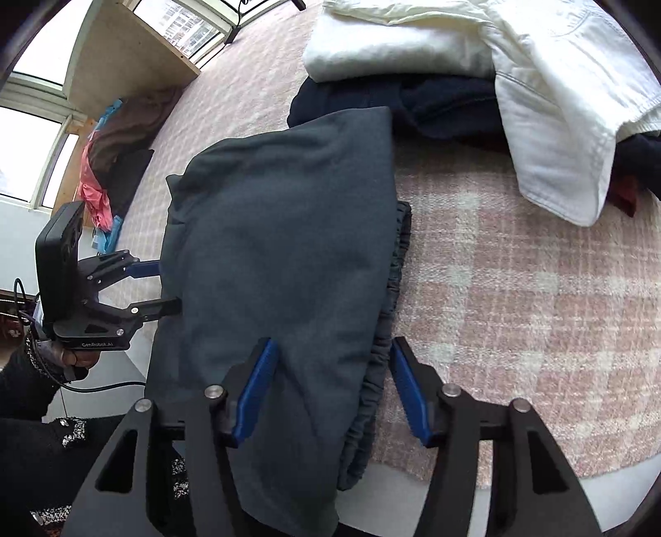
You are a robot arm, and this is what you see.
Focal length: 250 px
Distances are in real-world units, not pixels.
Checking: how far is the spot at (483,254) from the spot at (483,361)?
0.048 m
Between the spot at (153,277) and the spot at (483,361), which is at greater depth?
The spot at (153,277)
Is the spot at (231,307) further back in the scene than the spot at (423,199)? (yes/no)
Yes
